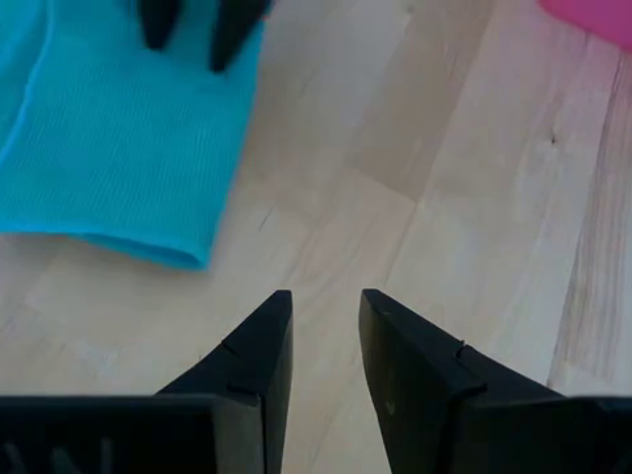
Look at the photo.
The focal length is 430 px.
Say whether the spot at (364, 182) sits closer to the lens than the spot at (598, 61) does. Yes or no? Yes.
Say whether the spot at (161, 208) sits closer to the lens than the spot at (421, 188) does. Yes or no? Yes.
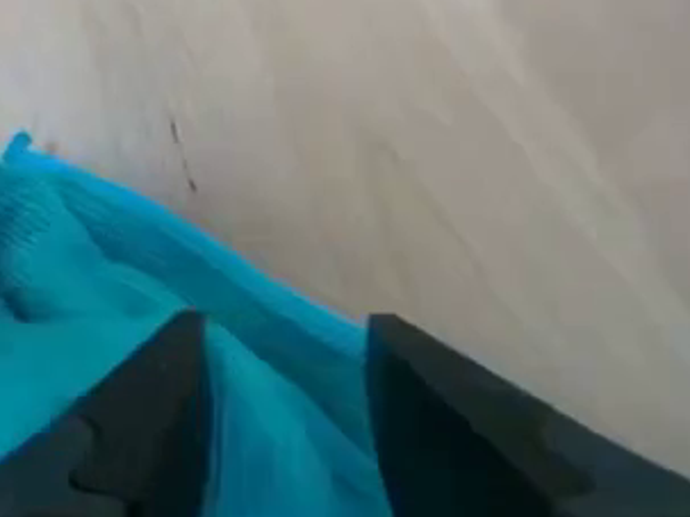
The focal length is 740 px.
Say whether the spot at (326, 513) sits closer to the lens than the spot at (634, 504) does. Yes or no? No.
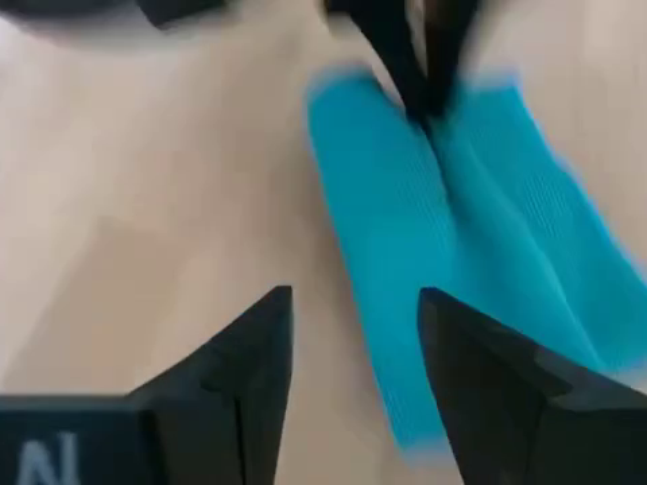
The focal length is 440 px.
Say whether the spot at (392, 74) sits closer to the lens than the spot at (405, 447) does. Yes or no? No.
